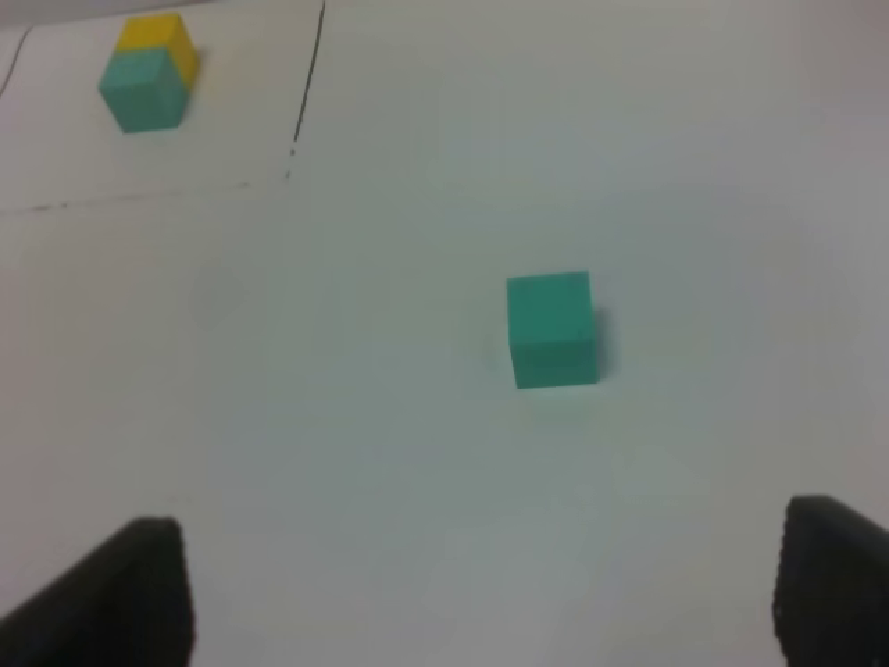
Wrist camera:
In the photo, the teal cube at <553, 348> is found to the right of the gripper.
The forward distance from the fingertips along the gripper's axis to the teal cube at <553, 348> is 25.8 cm.
